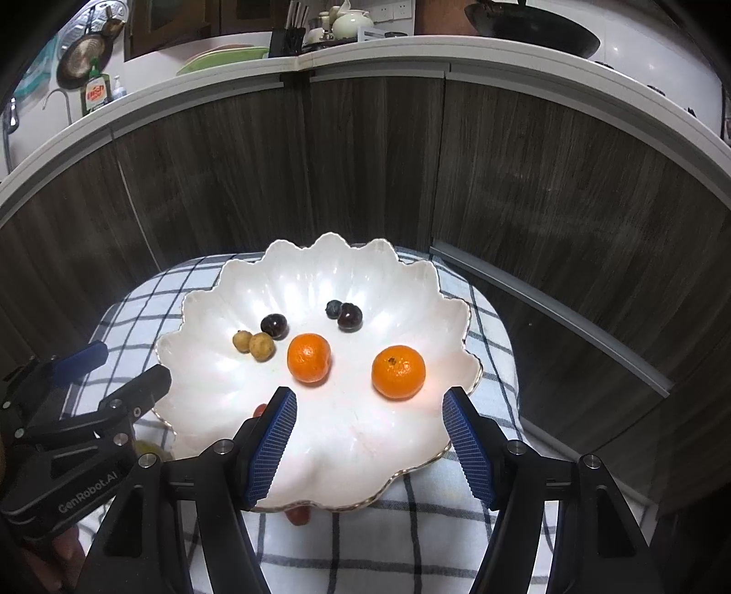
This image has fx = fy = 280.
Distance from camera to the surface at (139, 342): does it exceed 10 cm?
yes
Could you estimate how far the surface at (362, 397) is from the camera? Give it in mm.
244 mm
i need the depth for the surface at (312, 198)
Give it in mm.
723 mm
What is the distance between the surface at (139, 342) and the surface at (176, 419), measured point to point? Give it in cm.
19.8 cm
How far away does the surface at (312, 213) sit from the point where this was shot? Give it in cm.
76.0 cm
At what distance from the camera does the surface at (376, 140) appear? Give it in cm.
47.3 cm
